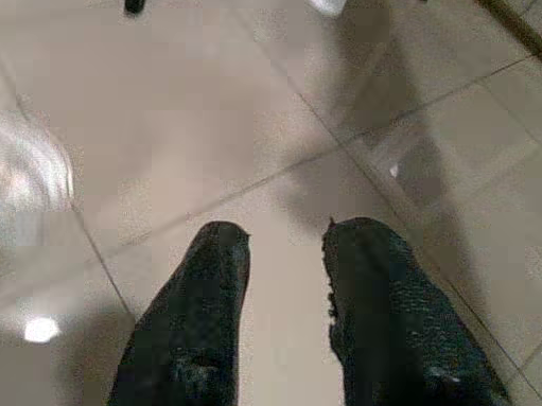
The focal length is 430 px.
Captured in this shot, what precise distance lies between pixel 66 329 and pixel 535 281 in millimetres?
914

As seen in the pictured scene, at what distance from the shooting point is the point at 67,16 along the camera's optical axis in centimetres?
87.2

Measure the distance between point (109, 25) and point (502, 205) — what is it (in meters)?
0.961

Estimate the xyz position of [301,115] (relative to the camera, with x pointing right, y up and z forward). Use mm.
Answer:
(67, 195, 937)

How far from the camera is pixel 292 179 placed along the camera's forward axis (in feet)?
2.835

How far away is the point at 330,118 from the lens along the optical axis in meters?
0.956

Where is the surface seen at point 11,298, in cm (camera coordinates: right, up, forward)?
(-39.1, -14.4, 62.4)

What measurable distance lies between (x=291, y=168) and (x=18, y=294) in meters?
0.533

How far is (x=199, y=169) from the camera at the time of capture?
82.2cm

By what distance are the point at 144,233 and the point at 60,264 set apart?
0.142 metres

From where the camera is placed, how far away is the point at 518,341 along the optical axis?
2.815 ft

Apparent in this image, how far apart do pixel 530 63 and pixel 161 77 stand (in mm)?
1076

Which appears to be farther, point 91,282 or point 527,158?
point 527,158

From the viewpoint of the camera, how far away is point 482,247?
918mm

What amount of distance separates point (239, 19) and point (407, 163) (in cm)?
52.6

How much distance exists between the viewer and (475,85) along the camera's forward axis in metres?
1.151

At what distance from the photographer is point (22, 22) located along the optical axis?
0.839 meters

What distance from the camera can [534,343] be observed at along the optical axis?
865 millimetres

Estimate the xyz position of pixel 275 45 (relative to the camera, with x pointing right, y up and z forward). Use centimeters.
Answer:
(1.0, 38.0, 100.8)
